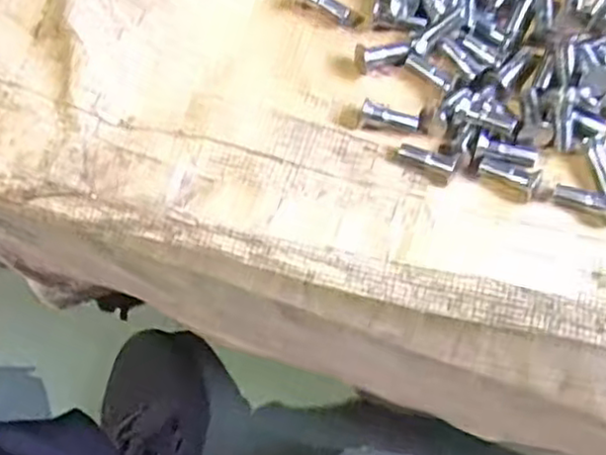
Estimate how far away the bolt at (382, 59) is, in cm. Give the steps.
Edges: (354, 56), (409, 53)
Real span ~ 3.4 cm
Span in pixels = sqrt((409 - 354)**2 + (56 - 53)**2) = 55 px
Focal length ~ 710 px
Depth = focal length * real span / span in pixels = 710 * 3.4 / 55 = 43.9 cm
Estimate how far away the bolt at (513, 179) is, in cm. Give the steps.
Edges: (476, 169), (540, 185)
Real span ~ 3.7 cm
Span in pixels = sqrt((540 - 476)**2 + (185 - 169)**2) = 66 px
Depth = focal length * real span / span in pixels = 710 * 3.7 / 66 = 39.8 cm
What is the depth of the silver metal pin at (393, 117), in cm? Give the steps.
Edges: (360, 110), (419, 129)
Real span ~ 3.7 cm
Span in pixels = sqrt((419 - 360)**2 + (129 - 110)**2) = 62 px
Depth = focal length * real span / span in pixels = 710 * 3.7 / 62 = 42.4 cm
